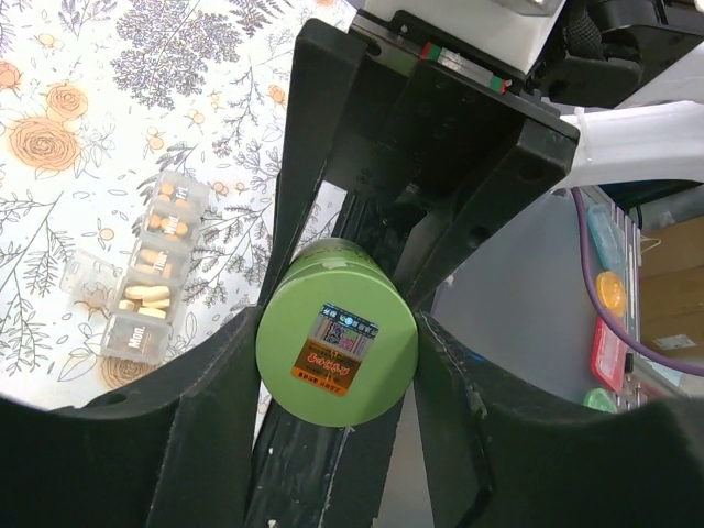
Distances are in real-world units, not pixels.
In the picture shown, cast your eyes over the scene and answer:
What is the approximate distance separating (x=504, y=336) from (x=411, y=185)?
1.287 ft

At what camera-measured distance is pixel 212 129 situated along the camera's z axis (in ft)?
1.263

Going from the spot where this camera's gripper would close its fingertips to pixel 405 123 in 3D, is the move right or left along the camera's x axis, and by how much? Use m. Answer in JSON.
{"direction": "right", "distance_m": 0.025}

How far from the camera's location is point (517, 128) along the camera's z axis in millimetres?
144

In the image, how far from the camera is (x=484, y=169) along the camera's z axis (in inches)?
6.22

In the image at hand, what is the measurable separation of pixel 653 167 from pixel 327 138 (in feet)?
1.056

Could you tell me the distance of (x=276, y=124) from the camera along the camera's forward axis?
42.5 centimetres

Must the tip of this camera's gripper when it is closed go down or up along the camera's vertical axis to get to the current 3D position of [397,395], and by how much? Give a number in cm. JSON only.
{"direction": "down", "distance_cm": 2.2}

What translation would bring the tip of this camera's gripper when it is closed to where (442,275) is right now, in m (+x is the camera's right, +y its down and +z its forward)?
(0.043, -0.015, 0.031)

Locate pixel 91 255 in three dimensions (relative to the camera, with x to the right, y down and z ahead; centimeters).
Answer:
(-18.0, -0.9, 30.6)

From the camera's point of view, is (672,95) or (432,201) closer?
(432,201)

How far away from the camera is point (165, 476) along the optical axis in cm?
6.5

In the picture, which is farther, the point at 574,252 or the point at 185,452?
the point at 574,252

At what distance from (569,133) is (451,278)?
14.45 inches

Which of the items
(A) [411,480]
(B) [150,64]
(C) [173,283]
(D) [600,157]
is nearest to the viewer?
(C) [173,283]

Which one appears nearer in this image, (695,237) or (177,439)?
(177,439)

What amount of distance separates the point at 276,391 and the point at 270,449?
0.240 meters

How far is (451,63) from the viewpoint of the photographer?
0.459 feet

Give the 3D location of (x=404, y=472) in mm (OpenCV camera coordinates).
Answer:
(57, 192, 402)

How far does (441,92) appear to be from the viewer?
5.74 inches

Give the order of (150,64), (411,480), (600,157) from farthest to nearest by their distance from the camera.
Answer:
1. (411,480)
2. (150,64)
3. (600,157)

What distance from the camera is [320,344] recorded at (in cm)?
13.0

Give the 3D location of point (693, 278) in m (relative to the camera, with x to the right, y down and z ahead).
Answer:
(1.395, 0.043, 1.697)

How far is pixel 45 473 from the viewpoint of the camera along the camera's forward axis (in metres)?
0.044

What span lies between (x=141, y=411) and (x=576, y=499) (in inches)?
2.32

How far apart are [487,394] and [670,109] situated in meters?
0.380

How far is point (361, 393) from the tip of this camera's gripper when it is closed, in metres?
0.027
